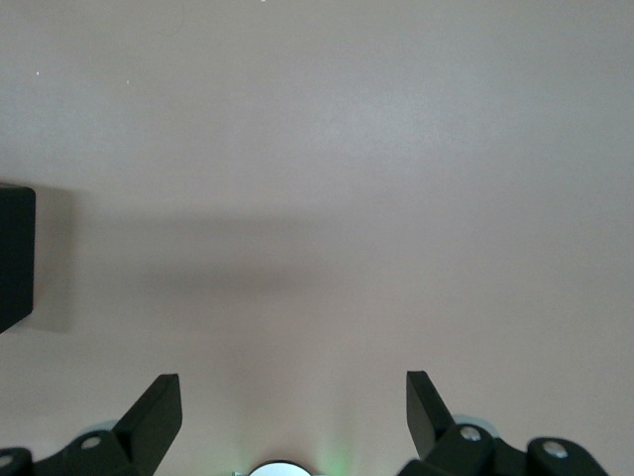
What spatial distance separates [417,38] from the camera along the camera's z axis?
565mm

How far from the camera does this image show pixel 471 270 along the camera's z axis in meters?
0.633

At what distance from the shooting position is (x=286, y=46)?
57.1 centimetres

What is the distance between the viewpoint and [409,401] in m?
0.146

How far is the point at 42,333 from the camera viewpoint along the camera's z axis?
2.212ft

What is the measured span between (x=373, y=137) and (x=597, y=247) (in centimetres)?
40.9

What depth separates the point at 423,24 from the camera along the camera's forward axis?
56.1 centimetres

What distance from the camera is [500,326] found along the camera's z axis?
0.652 metres

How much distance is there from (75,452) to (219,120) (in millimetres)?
559

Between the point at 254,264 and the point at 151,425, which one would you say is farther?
the point at 254,264

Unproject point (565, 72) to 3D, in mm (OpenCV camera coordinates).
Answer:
(369, -250, 570)

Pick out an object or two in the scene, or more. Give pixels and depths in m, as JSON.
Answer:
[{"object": "box", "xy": [15, 252], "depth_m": 0.583}]

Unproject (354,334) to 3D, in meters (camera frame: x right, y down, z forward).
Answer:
(0.060, 0.164, 0.661)

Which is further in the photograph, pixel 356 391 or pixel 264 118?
pixel 356 391

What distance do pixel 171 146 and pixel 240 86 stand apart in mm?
143

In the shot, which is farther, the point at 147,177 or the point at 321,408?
the point at 321,408

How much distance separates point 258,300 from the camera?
0.653m

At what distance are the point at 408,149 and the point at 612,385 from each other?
55.2 centimetres
